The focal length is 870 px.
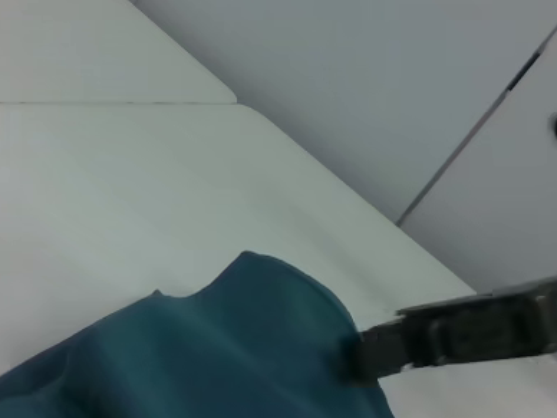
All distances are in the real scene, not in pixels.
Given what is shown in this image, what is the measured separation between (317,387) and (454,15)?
0.49 metres

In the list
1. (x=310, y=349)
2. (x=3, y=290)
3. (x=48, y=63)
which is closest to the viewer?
(x=3, y=290)

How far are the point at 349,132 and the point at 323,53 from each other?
8.5cm

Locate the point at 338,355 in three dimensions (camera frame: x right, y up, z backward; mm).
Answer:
(31, -78, -471)

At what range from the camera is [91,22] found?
81.3cm

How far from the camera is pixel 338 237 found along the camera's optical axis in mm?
735

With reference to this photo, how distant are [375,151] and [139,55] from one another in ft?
0.83

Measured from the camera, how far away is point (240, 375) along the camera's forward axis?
0.42m

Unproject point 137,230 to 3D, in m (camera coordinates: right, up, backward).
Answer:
(-0.087, -0.013, -0.536)

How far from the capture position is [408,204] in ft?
2.89

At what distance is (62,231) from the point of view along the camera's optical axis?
48.1cm

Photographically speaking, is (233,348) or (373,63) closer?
(233,348)

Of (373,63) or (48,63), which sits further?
(373,63)

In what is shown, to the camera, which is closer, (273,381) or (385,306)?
(273,381)

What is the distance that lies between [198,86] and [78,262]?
1.344 feet

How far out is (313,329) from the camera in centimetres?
47.3

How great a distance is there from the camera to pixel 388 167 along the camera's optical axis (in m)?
0.88

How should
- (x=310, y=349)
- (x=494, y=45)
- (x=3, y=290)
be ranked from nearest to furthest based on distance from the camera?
(x=3, y=290)
(x=310, y=349)
(x=494, y=45)

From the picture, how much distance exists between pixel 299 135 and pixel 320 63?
0.08 meters

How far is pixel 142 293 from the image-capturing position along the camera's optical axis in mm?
480

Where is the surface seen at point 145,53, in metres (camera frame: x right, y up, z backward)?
(-0.128, 0.150, -0.834)

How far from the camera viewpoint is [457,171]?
0.86 metres

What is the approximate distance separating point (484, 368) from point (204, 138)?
0.946ft
